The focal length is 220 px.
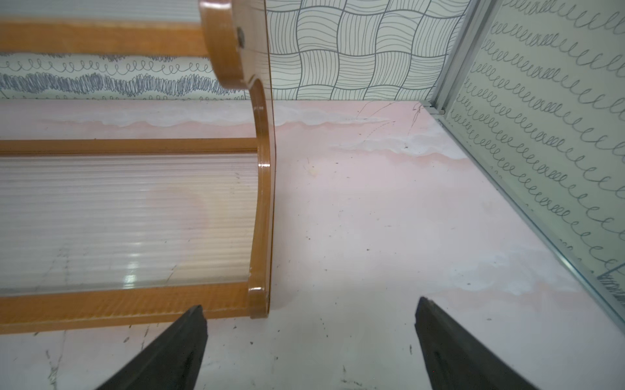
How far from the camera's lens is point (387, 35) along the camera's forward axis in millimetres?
374

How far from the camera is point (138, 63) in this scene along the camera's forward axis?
0.367 meters

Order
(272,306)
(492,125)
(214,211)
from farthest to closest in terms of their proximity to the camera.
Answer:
(492,125), (214,211), (272,306)

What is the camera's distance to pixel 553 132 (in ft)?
0.907

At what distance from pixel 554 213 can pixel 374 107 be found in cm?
28.1

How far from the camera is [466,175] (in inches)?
10.92

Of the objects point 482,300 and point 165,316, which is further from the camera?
point 482,300

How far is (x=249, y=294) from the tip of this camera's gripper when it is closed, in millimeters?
55

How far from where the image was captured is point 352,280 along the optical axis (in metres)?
0.182

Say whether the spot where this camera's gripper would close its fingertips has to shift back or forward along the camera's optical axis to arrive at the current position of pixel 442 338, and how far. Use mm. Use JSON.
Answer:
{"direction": "back", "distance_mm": 19}

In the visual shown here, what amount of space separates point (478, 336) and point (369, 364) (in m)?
0.084

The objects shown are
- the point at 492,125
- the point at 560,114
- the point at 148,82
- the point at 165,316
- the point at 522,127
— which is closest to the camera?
the point at 165,316

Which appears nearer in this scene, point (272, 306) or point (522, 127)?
point (272, 306)

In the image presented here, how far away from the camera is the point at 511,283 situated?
0.611 feet

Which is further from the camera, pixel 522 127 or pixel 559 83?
pixel 522 127

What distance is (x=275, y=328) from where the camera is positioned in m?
0.157

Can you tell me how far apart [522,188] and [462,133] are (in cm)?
14.7

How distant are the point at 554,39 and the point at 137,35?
43.4cm

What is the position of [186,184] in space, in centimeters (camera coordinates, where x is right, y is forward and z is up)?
(-13.7, 24.3, 0.6)

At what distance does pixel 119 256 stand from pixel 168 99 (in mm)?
327

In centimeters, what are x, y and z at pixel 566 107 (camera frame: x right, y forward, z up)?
(31.0, 26.2, 9.3)

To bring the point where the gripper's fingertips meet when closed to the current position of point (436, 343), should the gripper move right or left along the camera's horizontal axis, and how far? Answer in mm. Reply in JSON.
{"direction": "right", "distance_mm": 46}

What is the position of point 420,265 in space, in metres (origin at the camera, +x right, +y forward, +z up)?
(0.098, 0.194, -0.062)

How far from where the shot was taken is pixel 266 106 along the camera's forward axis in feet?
0.547

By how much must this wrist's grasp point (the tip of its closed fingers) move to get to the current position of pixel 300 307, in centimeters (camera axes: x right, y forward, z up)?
(-0.7, 7.1, -3.3)

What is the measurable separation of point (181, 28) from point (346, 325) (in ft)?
0.594

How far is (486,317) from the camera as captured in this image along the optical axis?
167 mm
